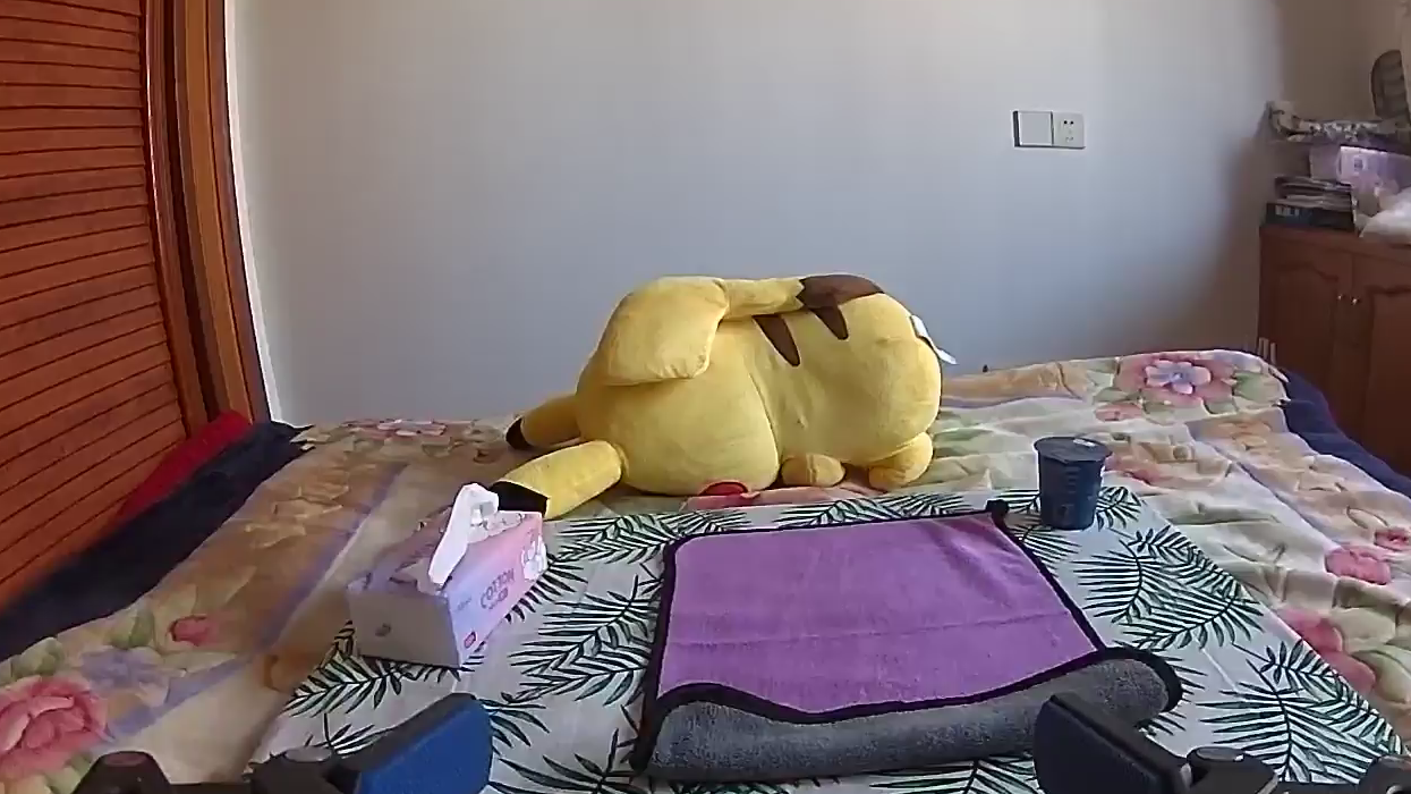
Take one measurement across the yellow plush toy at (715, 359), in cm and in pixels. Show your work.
Actual size ≈ 21.2 cm
Endpoints: (709, 277), (726, 481)
Size in the image = √((726 - 709)² + (481 - 277)²) = 205 px
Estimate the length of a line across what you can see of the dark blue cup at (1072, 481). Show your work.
Actual size ≈ 7.8 cm
Endpoints: (1072, 437), (1072, 529)
Size in the image = 529 - 437 = 92 px
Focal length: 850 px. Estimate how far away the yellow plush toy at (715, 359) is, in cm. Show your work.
Depth = focal length · actual size / size in the image = 850 · 21.2 / 205 = 87.9 cm
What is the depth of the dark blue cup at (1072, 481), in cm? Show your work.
Depth = focal length · actual size / size in the image = 850 · 7.8 / 92 = 72.1 cm
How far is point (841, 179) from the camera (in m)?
1.727
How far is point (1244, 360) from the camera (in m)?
1.109
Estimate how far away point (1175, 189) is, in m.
1.728
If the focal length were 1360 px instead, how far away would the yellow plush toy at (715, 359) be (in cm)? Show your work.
Depth = focal length · actual size / size in the image = 1360 · 21.2 / 205 = 140.6 cm
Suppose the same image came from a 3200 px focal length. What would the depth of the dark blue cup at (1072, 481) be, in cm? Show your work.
Depth = focal length · actual size / size in the image = 3200 · 7.8 / 92 = 271.3 cm
